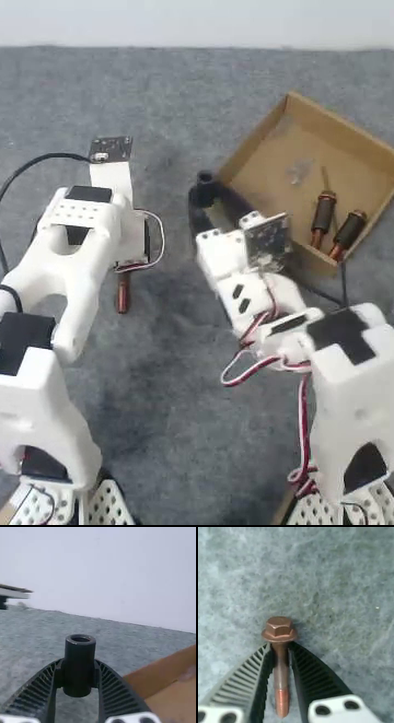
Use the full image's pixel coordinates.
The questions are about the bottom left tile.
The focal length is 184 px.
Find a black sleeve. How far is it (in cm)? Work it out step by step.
Pixel: (79, 663)
Opposite edges: (62, 662), (94, 668)
Apparent size = sqrt((94 - 62)**2 + (668 - 662)**2) = 33 px
Actual size ~ 2.2 cm
Depth = focal length * actual size / apparent size = 184 * 2.2 / 33 = 12.3 cm
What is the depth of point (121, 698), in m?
0.089
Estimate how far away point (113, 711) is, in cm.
8.2
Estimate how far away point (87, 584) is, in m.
0.525
